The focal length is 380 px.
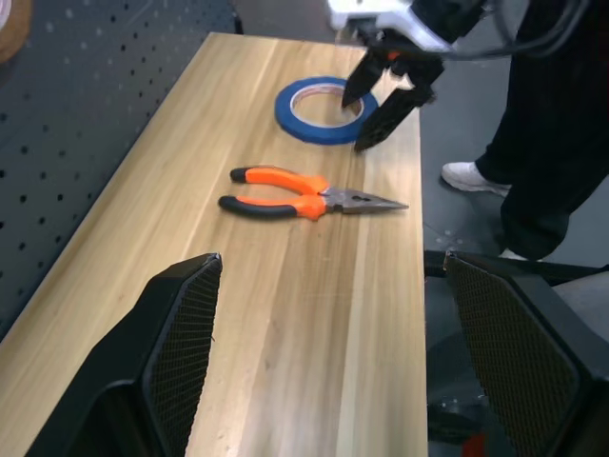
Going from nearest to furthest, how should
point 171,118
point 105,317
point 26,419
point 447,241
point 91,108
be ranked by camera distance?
point 26,419, point 105,317, point 91,108, point 171,118, point 447,241

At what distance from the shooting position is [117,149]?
13.82 inches

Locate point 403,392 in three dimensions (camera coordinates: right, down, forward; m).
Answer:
(0.065, 0.106, 0.244)

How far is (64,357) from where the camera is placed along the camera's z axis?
248 millimetres

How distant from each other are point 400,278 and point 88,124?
28.2 centimetres

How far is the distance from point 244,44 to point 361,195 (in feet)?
1.032

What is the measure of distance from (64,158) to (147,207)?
72 millimetres

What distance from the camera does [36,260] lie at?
27.4 cm

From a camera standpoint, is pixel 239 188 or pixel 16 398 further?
pixel 239 188

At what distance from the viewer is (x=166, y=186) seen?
34.5cm

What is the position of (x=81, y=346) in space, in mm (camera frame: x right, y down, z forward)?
(-152, 79, 253)

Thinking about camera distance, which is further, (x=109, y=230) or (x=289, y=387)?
(x=109, y=230)

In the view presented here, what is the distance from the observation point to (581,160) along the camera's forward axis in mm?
797

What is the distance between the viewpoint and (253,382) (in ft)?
0.802

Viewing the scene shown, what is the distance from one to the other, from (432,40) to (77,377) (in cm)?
30.9

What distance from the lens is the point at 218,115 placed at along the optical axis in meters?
0.411

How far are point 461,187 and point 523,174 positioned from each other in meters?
0.329

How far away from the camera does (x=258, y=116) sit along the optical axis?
41.3 centimetres

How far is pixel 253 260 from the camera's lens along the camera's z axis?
299 mm

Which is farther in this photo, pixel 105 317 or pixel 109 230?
pixel 109 230

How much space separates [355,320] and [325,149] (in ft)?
0.604

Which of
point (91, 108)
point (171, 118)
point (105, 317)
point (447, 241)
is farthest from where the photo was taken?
point (447, 241)

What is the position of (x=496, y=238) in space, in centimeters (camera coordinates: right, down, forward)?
(59.0, 2.5, 115.0)
